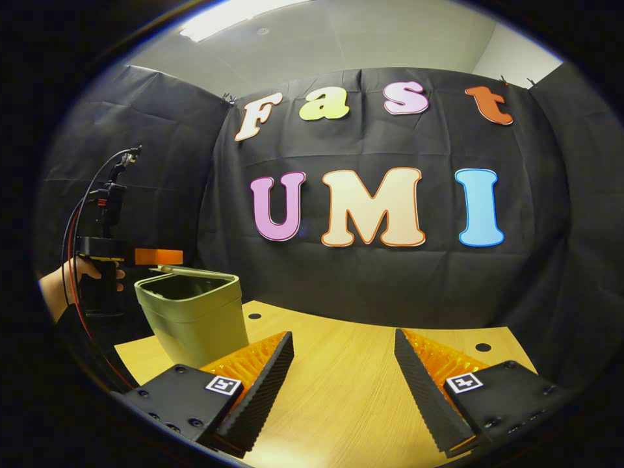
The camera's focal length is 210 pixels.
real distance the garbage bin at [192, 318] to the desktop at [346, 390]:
38 cm
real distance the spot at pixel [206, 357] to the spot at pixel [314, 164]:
79 cm
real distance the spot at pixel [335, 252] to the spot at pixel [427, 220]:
36 cm
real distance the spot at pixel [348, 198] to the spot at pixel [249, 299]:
72 cm
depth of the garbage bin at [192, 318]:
29 cm
